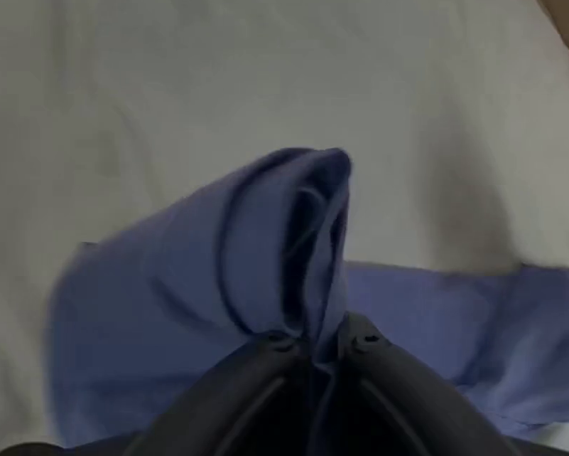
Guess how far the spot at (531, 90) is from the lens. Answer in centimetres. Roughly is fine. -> 51 centimetres.
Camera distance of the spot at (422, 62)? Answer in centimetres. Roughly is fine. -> 42 centimetres.
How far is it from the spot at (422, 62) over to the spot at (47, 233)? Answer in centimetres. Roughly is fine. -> 41 centimetres.
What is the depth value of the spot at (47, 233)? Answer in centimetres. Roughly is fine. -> 23 centimetres.
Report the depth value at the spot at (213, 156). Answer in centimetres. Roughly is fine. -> 29 centimetres.
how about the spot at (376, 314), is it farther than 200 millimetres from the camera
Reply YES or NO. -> YES.
